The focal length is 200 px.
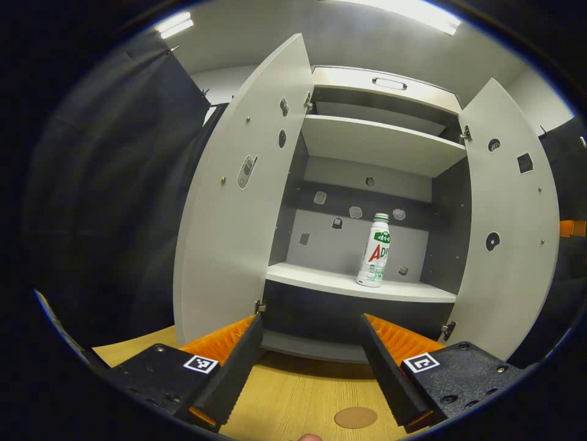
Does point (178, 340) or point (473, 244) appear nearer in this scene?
point (178, 340)

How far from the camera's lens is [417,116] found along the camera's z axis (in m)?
0.463

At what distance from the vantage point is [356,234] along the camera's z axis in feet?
2.113

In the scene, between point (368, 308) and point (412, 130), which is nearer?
point (412, 130)

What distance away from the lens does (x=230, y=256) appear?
9.94 inches

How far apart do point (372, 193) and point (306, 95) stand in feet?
1.427

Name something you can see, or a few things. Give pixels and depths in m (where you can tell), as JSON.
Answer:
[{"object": "bottle", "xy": [375, 259], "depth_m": 0.419}, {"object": "cabinet", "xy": [380, 144], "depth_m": 0.497}, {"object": "table", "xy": [295, 398]}, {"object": "round disc", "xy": [355, 418]}]

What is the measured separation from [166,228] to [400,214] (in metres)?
1.000

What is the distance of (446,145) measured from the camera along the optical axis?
0.371m

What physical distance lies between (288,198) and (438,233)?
1.629 ft

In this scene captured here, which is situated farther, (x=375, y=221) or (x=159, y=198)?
(x=159, y=198)

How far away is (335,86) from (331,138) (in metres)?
0.202

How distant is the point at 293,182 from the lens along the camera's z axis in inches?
22.05

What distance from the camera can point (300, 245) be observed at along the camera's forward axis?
0.680m

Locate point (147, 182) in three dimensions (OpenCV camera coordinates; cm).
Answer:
(-62.0, -17.8, 63.7)

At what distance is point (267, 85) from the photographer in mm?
232

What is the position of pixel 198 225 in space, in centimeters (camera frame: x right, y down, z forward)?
(-9.7, 0.6, 18.2)

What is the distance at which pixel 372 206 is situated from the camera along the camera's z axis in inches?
25.30
